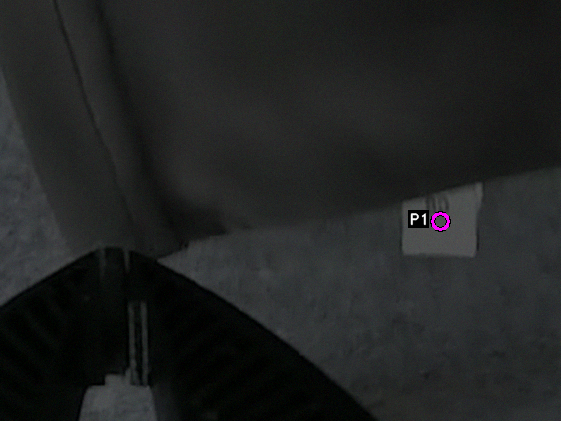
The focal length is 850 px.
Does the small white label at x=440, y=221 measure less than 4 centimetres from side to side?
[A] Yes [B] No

A

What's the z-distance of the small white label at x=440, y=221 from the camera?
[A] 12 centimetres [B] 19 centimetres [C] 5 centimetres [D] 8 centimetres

B

